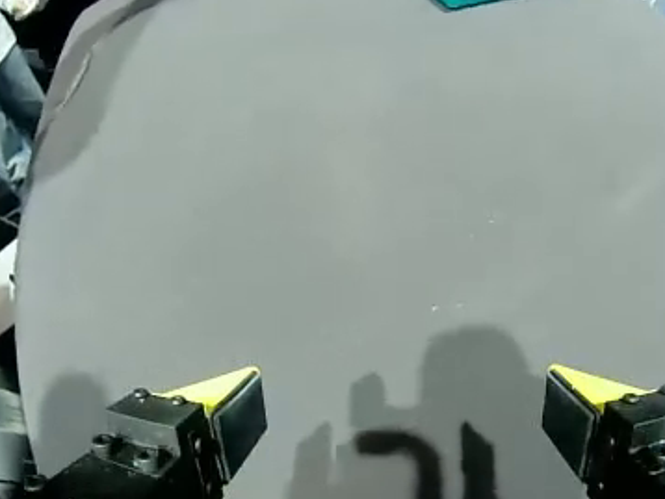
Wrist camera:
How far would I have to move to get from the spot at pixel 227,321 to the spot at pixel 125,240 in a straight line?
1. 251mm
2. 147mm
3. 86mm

2

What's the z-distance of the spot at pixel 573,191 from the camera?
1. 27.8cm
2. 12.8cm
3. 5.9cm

1

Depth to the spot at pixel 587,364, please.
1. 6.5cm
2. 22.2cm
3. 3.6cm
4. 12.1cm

2

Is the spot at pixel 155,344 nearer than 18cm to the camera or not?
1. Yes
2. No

2

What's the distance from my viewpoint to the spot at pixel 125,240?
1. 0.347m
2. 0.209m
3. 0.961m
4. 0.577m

1

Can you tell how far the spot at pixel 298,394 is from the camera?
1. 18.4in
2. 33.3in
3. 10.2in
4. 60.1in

3

